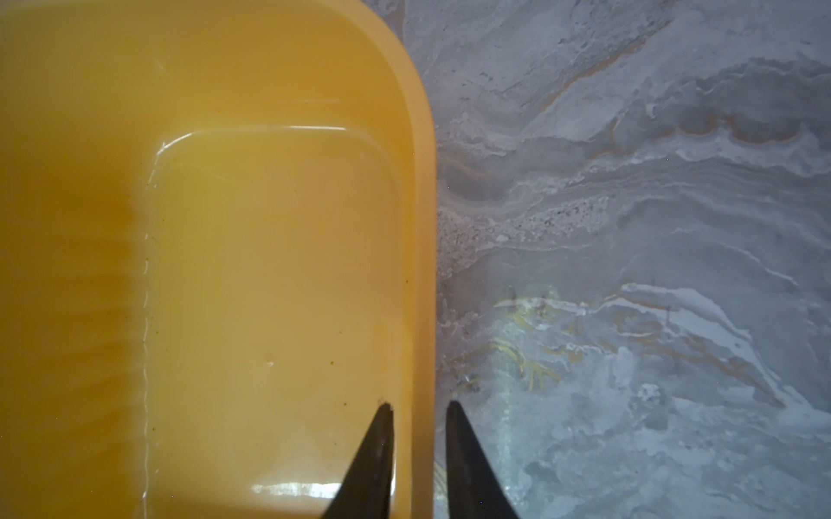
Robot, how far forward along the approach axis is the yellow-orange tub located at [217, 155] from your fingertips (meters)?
0.09 meters
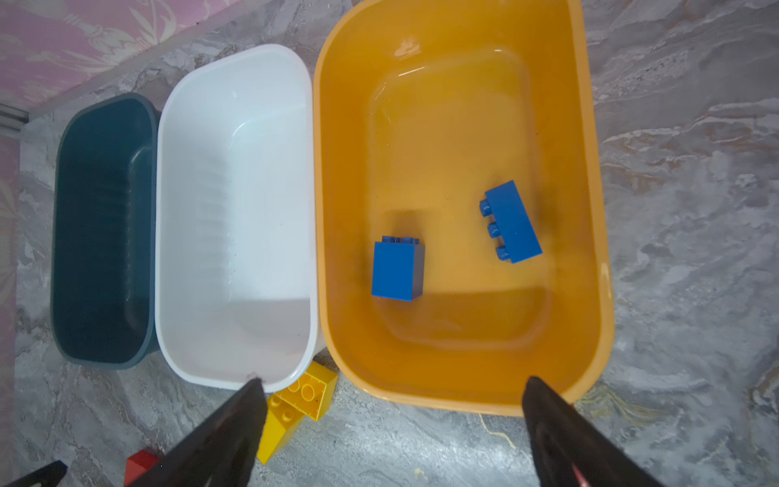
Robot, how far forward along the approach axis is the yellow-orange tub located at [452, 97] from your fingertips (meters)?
0.19 meters
